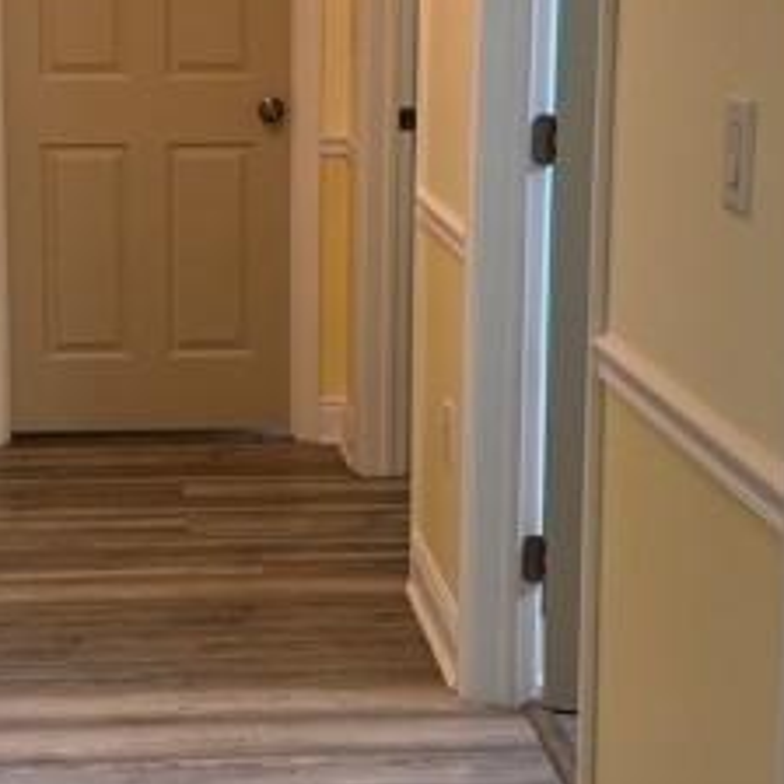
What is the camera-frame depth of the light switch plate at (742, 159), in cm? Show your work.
Opposite edges: (743, 100), (736, 219)
Real size parallel to the image plane: about 12.4 cm
Size in the image = sqrt((743 - 736)^2 + (219 - 100)^2) = 119 px
Focal length: about 1670 px
Depth = focal length * real size / size in the image = 1670 * 12.4 / 119 = 174.0 cm
